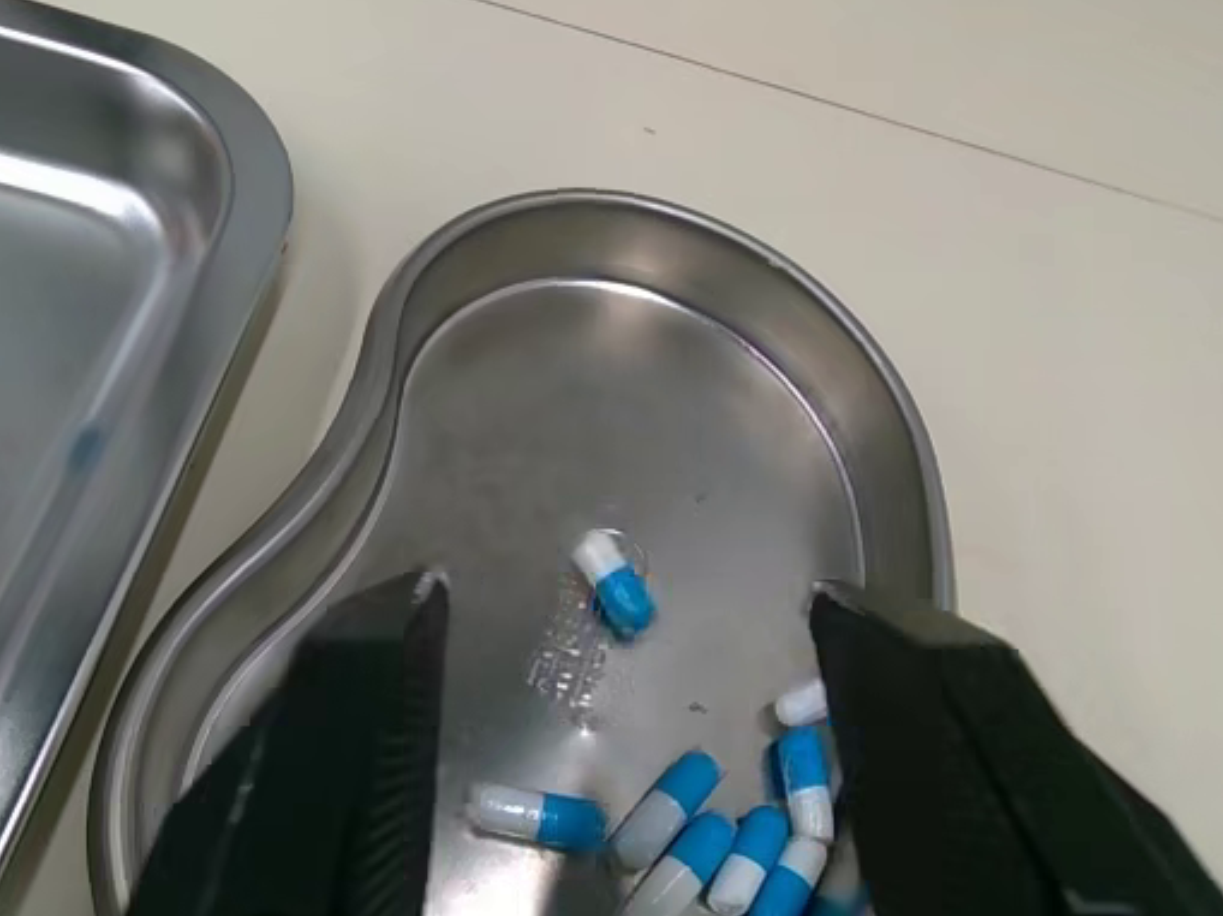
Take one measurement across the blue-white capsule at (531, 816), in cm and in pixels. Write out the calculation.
Real size ~ 2.2 cm
Edges: (466, 806), (603, 829)
Size in the image = sqrt((603 - 466)**2 + (829 - 806)**2) = 139 px
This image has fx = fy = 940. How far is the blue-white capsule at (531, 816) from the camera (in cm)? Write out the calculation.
Distance = focal length * real size / size in the image = 940 * 2.2 / 139 = 14.9 cm
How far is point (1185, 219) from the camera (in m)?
0.27
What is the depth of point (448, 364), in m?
0.18
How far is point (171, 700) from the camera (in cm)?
13.5
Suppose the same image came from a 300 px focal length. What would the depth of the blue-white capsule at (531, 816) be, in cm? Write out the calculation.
Distance = focal length * real size / size in the image = 300 * 2.2 / 139 = 4.7 cm
